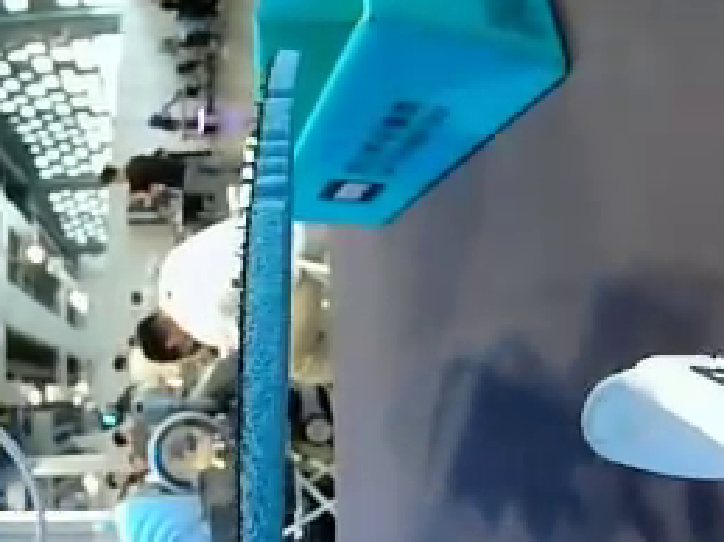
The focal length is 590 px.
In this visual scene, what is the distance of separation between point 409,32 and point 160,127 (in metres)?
7.069

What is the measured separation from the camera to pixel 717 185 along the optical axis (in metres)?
0.257

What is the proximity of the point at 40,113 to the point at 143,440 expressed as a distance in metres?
5.730

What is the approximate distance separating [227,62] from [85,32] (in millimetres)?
1884

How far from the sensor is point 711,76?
254mm

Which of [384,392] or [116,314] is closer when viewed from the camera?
[384,392]

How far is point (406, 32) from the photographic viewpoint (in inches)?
13.02

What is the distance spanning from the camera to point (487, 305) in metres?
0.468

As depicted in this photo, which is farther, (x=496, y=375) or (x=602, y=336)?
(x=496, y=375)

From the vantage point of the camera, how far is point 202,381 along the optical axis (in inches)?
131.34

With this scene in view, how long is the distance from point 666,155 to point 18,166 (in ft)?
27.977

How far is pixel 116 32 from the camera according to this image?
6.437 meters

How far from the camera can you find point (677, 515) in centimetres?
25.8

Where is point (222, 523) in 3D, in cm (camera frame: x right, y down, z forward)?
(-60.3, 109.9, 234.8)

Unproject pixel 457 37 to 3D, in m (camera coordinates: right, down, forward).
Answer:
(0.061, -0.145, 0.340)

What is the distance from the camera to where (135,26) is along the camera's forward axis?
6.358m

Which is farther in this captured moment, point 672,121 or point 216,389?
point 216,389
